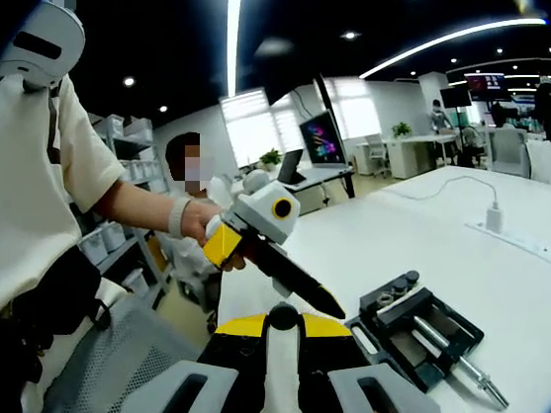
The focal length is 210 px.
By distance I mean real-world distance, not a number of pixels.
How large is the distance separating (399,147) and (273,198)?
4008mm

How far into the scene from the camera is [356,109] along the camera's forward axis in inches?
173.72

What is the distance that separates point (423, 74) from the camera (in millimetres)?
3840

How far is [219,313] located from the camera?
33.5 cm

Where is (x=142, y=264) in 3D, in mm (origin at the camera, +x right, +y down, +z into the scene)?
(-1310, 555, 1713)

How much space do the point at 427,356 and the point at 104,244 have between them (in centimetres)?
190.0

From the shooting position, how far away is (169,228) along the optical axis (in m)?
0.312

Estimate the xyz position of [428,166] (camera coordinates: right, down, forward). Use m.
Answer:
(3.165, -0.869, 3.448)

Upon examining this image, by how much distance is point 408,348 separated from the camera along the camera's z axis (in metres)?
0.148

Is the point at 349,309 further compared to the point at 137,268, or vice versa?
the point at 137,268

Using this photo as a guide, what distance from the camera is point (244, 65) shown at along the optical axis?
9.807 feet

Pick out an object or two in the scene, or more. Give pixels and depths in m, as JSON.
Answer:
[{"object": "vise", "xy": [418, 323], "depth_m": 0.162}, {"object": "small dark rubber stopper", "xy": [285, 316], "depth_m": 0.115}]

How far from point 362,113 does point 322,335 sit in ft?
17.618

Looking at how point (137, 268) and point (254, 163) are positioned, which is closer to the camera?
point (137, 268)

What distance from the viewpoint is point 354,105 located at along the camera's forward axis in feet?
14.413

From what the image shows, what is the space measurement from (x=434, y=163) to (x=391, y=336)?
472.4cm

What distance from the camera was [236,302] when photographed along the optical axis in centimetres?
35.6

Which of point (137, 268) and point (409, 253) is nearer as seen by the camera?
point (409, 253)
